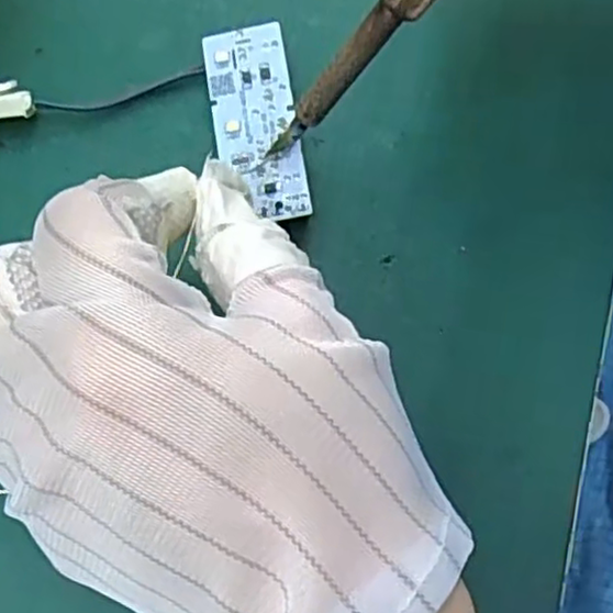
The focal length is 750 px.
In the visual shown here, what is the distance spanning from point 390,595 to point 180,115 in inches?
6.21

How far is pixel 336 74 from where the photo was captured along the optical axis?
198mm

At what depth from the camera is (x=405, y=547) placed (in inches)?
5.34

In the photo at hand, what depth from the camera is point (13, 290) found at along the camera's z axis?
154mm

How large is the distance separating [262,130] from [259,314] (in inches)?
3.52

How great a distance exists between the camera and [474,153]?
0.240 m

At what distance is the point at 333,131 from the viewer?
0.758 ft

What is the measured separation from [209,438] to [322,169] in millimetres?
118

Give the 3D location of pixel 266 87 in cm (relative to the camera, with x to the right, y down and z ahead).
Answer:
(-1.2, -6.5, 22.5)

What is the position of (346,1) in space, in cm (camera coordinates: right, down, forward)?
(1.3, -9.9, 24.8)

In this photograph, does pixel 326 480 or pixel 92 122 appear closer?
pixel 326 480

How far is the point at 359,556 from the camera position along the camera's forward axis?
131mm

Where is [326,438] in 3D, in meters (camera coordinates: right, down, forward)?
(0.004, 0.024, 0.135)

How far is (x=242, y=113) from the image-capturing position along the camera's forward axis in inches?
8.81

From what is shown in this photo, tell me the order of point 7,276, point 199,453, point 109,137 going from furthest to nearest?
point 109,137
point 7,276
point 199,453

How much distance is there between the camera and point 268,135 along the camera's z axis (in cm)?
22.1

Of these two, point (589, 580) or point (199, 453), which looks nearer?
point (199, 453)

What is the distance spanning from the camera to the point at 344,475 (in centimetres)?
13.4

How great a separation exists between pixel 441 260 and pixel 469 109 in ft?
0.176

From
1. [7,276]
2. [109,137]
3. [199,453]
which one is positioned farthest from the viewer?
[109,137]

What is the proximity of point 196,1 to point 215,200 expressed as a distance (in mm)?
104

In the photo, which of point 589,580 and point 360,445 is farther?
point 589,580

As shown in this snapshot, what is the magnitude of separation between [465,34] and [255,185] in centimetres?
8.6
